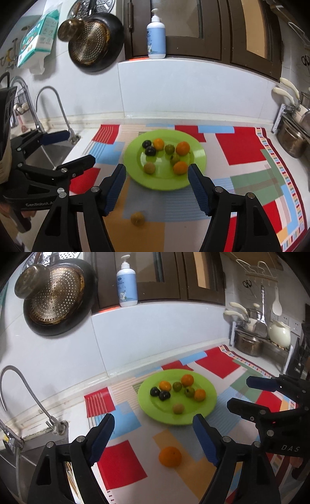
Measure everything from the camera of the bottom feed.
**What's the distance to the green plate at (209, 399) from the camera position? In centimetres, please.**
28.7

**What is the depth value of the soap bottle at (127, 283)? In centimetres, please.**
24.7

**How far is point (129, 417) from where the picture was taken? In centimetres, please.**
28.7

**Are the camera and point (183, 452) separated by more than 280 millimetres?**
No.

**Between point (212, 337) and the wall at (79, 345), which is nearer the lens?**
wall at (79, 345)

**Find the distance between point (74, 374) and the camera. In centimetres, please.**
31.0

